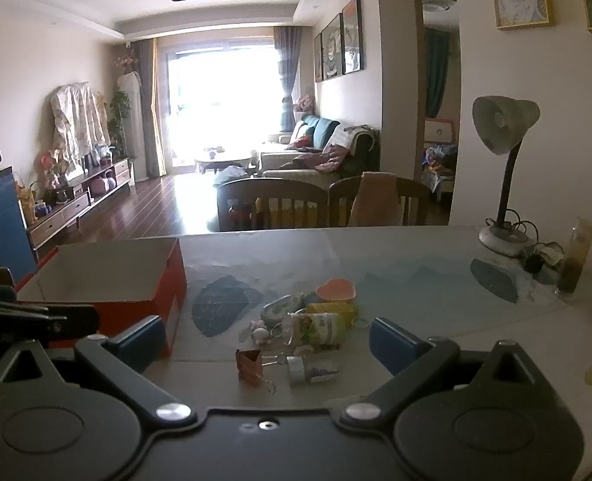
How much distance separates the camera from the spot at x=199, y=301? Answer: 0.58 m.
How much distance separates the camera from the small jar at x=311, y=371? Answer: 0.41 m.
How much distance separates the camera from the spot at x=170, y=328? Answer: 0.45 m.
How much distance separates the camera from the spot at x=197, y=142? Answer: 4.89 m.
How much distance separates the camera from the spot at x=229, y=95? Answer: 4.65 m.
